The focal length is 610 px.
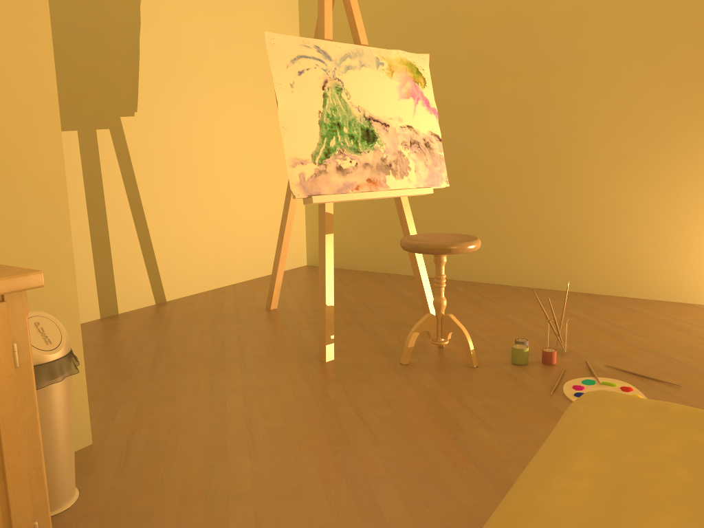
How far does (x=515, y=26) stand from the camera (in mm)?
3966

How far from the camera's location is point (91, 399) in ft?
7.75

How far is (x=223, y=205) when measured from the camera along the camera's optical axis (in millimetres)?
4335

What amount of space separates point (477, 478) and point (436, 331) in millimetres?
1028

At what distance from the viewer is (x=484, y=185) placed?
13.9 feet

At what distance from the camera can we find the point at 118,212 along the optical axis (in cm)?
362

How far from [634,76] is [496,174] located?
1015 millimetres

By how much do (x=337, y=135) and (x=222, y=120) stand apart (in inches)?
68.1

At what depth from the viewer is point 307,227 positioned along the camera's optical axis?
16.9ft

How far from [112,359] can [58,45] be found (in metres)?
1.71

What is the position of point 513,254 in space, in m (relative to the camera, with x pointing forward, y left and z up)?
(4.21, -1.11, 0.07)

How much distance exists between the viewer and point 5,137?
168 centimetres

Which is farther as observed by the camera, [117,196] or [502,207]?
[502,207]

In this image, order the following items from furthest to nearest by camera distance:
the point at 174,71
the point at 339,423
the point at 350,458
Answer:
the point at 174,71, the point at 339,423, the point at 350,458

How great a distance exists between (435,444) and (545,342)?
1.12 metres

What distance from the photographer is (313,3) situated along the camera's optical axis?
4.77 m

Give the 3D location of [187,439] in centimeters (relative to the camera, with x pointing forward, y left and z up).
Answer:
(201, 54, -58)

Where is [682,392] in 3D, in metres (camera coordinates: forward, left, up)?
(2.31, -1.25, -0.49)

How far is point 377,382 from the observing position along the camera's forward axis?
2.48 meters

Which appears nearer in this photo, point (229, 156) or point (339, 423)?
point (339, 423)

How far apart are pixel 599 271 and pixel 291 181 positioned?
7.54 feet

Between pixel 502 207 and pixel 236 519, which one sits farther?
pixel 502 207

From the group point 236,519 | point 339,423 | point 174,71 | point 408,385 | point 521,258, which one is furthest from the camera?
point 521,258
